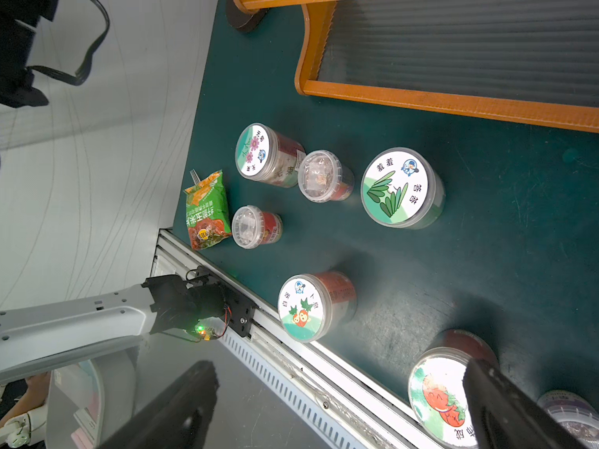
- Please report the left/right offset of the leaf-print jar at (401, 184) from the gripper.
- 7.0 cm right
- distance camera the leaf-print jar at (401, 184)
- 29.3 cm
